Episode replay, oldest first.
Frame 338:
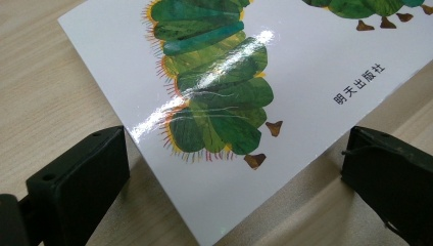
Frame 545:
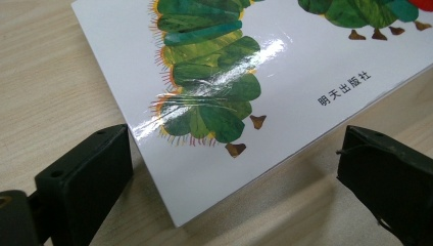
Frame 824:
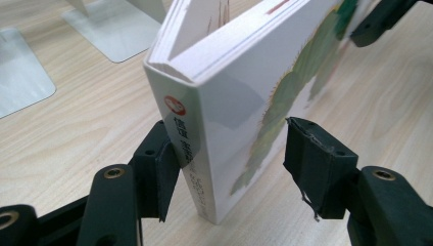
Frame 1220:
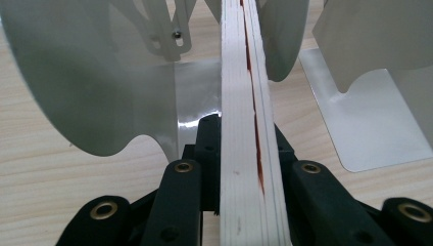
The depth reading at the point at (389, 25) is 0.139 meters.
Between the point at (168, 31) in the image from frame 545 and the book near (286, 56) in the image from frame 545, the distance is 0.060 meters.
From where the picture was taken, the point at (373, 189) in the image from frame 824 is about 0.059 meters away.
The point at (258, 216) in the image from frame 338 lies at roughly 0.089 meters from the camera.
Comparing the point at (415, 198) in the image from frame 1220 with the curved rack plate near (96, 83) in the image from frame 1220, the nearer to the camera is the curved rack plate near (96, 83) in the image from frame 1220.
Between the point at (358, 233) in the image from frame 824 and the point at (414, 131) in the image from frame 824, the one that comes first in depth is the point at (358, 233) in the image from frame 824.
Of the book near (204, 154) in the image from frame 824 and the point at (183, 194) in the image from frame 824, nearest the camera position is the book near (204, 154) in the image from frame 824.
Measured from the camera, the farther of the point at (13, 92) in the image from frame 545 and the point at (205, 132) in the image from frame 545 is the point at (13, 92) in the image from frame 545.
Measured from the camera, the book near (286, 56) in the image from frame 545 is 0.104 meters away.
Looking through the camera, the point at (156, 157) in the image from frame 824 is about 0.071 meters away.
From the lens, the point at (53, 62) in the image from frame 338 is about 0.121 meters away.
